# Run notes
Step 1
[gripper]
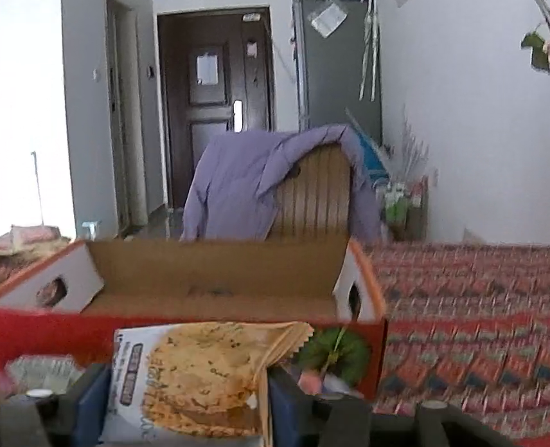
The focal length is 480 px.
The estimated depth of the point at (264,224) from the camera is 52.9 in.
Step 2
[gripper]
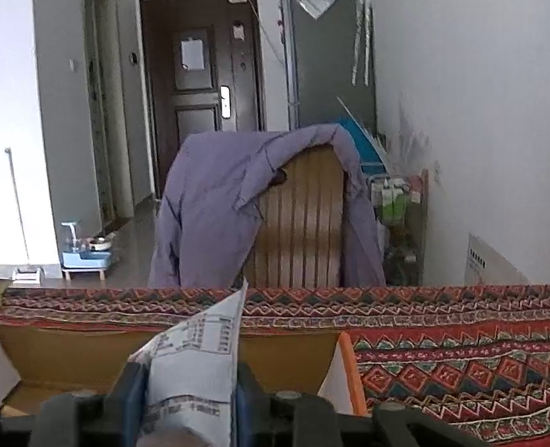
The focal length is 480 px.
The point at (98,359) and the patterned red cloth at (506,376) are 15.4 in apart.
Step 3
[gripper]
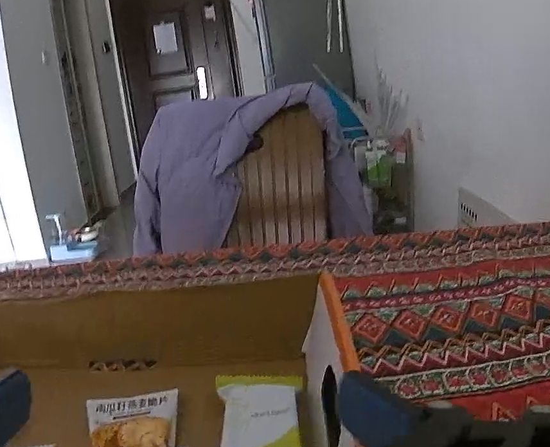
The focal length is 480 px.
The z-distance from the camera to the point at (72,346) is 13.9 in.
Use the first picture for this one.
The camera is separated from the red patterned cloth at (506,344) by 16.8 in.
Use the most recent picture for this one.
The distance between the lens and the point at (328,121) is 42.8 in.
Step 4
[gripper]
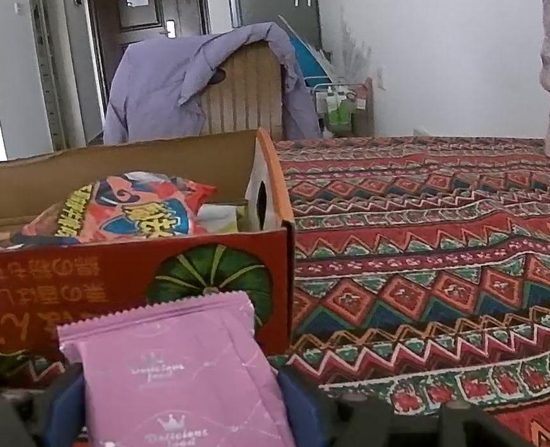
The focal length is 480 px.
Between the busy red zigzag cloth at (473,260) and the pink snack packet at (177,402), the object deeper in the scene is the busy red zigzag cloth.
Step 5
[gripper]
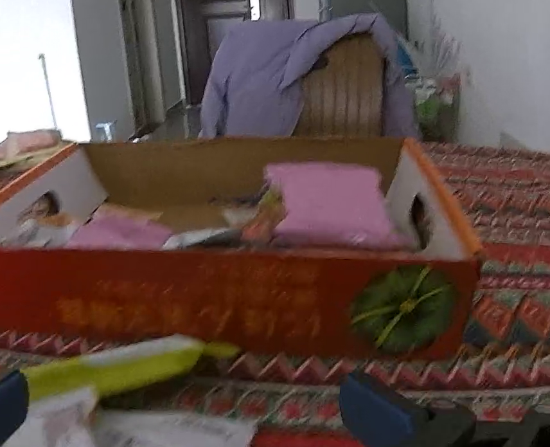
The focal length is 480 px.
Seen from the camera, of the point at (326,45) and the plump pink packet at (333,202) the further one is the point at (326,45).
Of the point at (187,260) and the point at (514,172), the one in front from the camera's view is the point at (187,260).
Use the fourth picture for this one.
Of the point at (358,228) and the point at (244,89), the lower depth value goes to the point at (358,228).
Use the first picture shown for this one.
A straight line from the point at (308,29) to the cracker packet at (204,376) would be 126.0 in long.
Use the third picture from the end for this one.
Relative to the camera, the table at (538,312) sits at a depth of 14.8 in.
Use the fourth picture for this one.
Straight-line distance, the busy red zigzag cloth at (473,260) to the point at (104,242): 9.9 in.
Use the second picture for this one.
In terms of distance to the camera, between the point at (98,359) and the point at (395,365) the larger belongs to the point at (395,365).
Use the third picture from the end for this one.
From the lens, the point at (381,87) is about 89.5 in away.
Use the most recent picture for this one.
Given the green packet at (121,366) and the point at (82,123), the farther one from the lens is the point at (82,123).
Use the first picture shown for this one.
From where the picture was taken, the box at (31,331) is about 13.2 in away.
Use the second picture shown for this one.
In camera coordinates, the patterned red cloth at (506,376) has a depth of 16.5 in.
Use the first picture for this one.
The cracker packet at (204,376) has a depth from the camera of 5.0 in.
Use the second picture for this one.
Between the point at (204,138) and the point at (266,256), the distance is 13.3 in.
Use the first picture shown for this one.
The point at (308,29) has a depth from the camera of 119.0 in.
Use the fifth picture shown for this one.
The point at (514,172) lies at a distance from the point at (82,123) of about 104.7 in.
